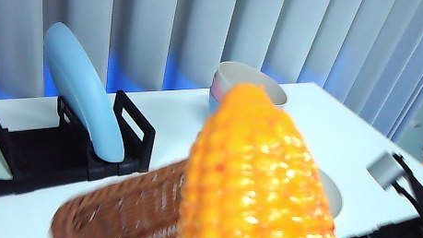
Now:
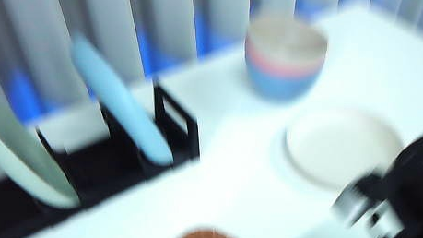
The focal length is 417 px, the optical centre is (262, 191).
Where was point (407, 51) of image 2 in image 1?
[351, 127]
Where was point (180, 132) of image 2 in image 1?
[135, 138]
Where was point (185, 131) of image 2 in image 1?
[140, 138]
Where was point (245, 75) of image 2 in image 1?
[206, 110]
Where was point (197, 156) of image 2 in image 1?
[146, 166]
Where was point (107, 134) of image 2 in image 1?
[57, 125]
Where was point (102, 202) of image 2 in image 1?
[36, 188]
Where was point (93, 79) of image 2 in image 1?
[66, 58]
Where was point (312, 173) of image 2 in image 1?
hidden
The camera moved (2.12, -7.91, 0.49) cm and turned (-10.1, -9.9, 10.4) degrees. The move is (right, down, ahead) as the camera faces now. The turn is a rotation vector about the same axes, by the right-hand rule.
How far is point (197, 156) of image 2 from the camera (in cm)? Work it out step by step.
Match in image 1: (146, 166)
Lens distortion: small
With the camera's turn undone = (146, 166) rotated by (10.1, 9.9, -10.4) degrees = (210, 108)
Shift in y = 108 - 156 = -48 px
Pixels from centre = 108 - 191 = -83 px
Depth = (focal length * move down - pixels from centre * move ahead) / shift = (417 * (-7.91) - (-83) * 0.49) / (-48) = (-3298.47 - (-40.67)) / (-48) = -3257.8 / (-48) = 67.9 cm
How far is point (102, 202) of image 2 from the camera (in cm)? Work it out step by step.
Match in image 1: (36, 188)
Lens distortion: small
With the camera's turn undone = (36, 188) rotated by (10.1, 9.9, -10.4) degrees = (117, 149)
Shift in y = 149 - 202 = -53 px
Pixels from centre = 149 - 191 = -42 px
Depth = (focal length * move down - pixels from centre * move ahead) / shift = (417 * (-7.91) - (-42) * 0.49) / (-53) = (-3298.47 - (-20.58)) / (-53) = -3277.89 / (-53) = 61.8 cm
